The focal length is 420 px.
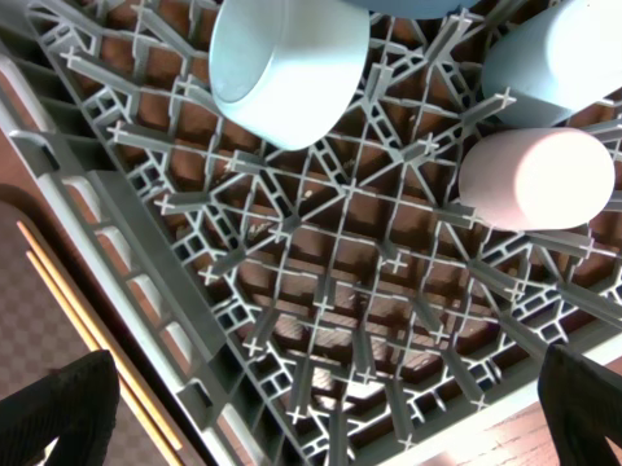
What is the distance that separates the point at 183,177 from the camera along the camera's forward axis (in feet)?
1.150

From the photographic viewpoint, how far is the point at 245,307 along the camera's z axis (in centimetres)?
34.6

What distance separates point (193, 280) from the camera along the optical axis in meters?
0.352

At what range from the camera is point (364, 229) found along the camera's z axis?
34.5 cm

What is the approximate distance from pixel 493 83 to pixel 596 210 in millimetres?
112

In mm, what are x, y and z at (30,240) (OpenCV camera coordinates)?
(-237, 6, 362)

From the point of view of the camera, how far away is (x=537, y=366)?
32.9 cm

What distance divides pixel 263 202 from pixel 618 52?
0.252 metres

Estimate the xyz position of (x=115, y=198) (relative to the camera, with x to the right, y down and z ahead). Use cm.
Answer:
(-14.5, -2.6, 31.9)

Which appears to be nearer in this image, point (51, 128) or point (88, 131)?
point (51, 128)

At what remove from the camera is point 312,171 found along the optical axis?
0.337 meters

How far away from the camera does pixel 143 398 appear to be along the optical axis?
1.209 feet

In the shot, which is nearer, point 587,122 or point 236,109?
point 236,109

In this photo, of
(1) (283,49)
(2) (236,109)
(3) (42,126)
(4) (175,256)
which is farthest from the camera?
(4) (175,256)

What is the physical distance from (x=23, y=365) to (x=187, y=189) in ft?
0.716

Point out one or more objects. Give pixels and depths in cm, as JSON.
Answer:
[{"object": "whitish cup", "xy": [538, 175], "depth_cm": 23.5}, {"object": "pale blue cup", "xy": [564, 52], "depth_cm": 22.8}, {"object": "pale blue bowl", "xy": [285, 65], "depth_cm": 22.8}, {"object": "grey rack", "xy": [344, 259], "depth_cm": 34.9}]

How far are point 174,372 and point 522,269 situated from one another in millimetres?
268

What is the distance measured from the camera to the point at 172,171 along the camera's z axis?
35.0 cm
